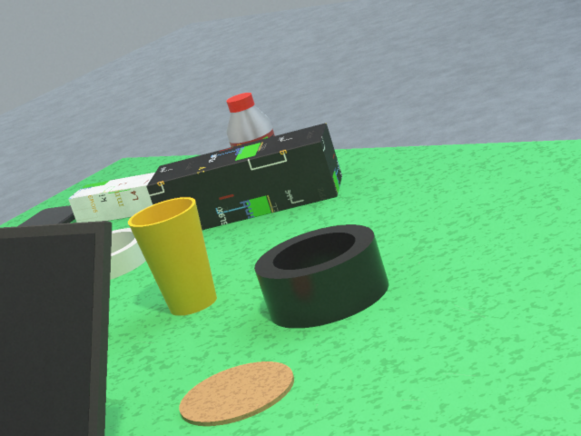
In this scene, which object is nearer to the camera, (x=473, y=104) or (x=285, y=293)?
(x=285, y=293)

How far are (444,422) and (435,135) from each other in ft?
10.967

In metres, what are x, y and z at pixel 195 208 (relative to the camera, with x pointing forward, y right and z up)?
(1.298, -0.088, 0.009)

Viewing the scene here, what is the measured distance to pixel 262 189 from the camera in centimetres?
151.9

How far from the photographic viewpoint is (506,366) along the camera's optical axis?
3.347ft

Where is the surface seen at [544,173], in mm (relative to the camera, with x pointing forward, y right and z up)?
(1389, 252, 45)

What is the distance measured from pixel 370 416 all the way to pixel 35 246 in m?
0.288

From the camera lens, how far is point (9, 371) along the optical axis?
3.531ft

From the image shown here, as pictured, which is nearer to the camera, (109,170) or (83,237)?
(83,237)

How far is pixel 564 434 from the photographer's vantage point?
905 millimetres

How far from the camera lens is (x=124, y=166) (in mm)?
1921

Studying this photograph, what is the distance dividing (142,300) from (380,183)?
0.298 metres

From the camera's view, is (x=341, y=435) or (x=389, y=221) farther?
(x=389, y=221)

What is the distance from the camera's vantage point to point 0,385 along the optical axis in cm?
108.1

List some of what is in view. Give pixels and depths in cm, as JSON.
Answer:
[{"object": "coaster", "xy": [236, 393], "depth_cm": 110.5}, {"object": "box", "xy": [253, 177], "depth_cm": 151.6}]

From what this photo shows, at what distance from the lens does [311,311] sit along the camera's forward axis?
1190mm

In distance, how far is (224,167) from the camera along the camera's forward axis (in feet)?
4.973

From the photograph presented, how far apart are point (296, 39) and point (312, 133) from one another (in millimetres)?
4859
